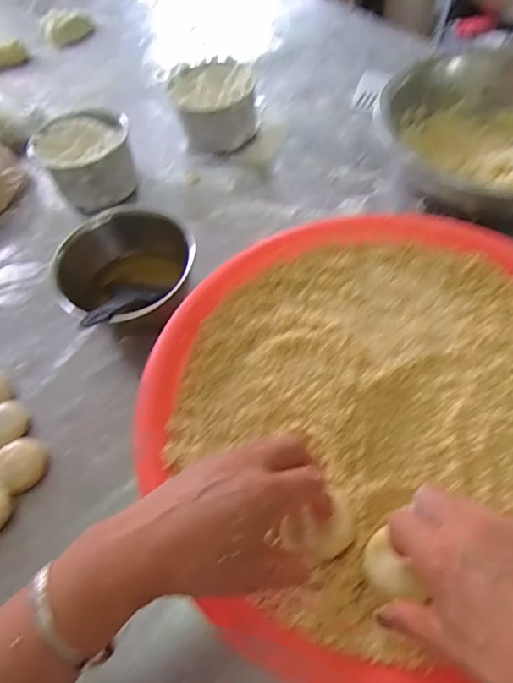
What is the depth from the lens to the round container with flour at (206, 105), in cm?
80.3
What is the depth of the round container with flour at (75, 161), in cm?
74.0
